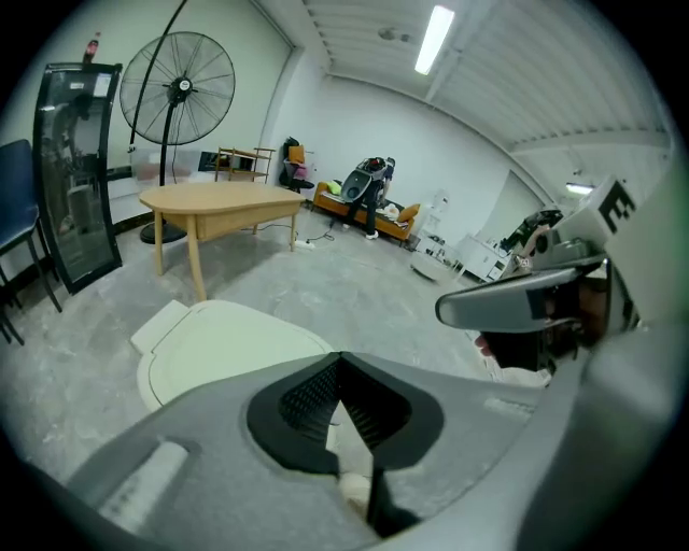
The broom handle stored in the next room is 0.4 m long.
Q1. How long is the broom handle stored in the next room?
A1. 0.4 m

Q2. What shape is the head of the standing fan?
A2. Round

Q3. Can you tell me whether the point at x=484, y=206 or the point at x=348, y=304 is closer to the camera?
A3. the point at x=348, y=304

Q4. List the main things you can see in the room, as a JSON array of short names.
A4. ["wooden table", "standing fan", "glass-door cabinet", "bottle", "blue chair", "toilet lid", "sofa", "person", "ceiling light"]

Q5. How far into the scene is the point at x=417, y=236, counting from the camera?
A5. 3.01m

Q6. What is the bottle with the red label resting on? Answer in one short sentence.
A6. The bottle is on top of the black-framed cabinet with a glass door.

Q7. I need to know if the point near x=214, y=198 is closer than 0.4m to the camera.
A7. no

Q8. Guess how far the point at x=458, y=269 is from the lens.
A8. 3.12m

